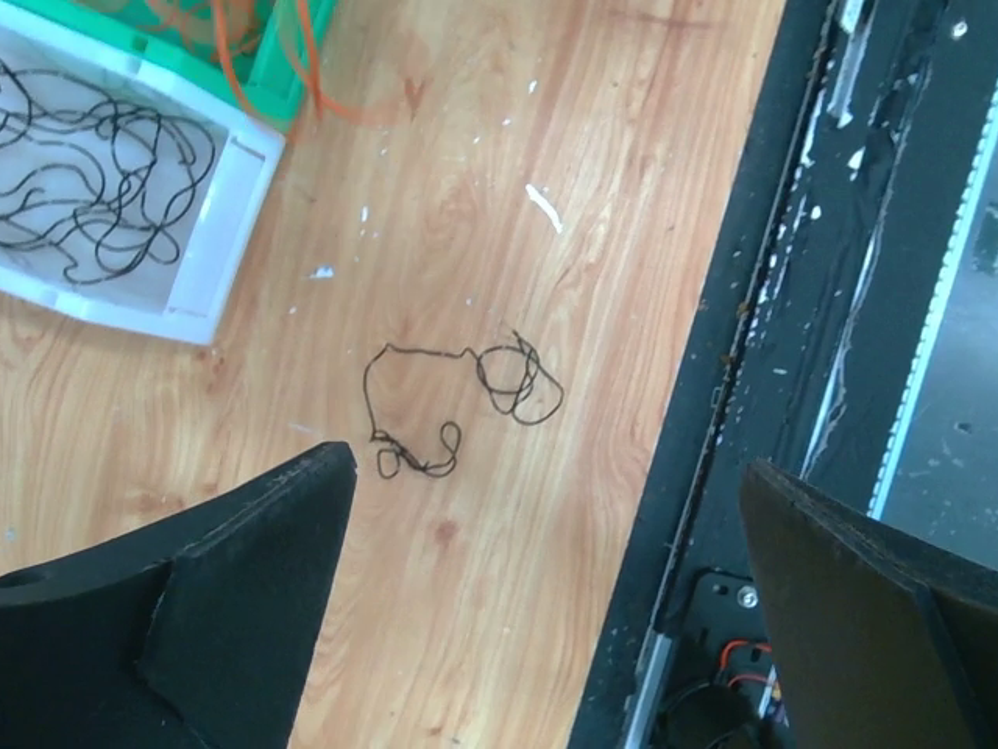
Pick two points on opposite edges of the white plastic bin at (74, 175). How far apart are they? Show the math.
Real size ≈ 12.0 cm
Edges: (2, 291), (94, 39)
Apparent size = √((94 − 2)² + (291 − 39)²) = 268 px
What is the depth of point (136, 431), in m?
0.387
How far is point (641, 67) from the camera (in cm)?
41.0
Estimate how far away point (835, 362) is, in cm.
44.3
